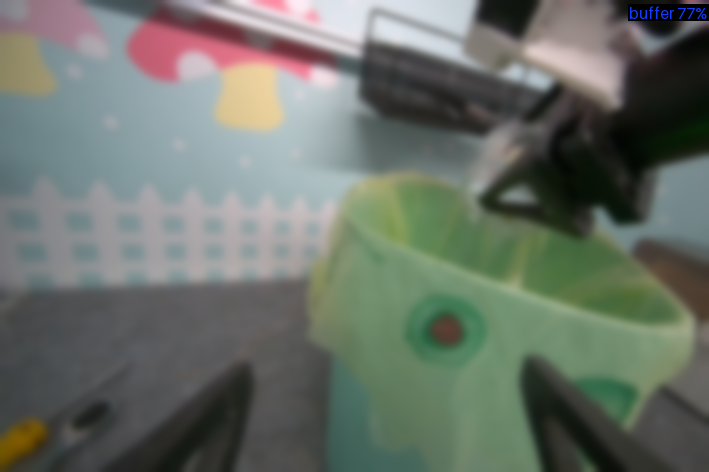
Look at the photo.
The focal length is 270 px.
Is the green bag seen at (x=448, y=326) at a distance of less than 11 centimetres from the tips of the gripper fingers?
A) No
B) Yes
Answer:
B
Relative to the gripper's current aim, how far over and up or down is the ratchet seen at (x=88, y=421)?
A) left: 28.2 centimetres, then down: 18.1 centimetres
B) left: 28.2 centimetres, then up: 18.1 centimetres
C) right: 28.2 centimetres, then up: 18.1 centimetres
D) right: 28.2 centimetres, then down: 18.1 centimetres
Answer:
A
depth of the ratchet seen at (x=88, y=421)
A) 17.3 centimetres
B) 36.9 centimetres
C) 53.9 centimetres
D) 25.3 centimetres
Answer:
D
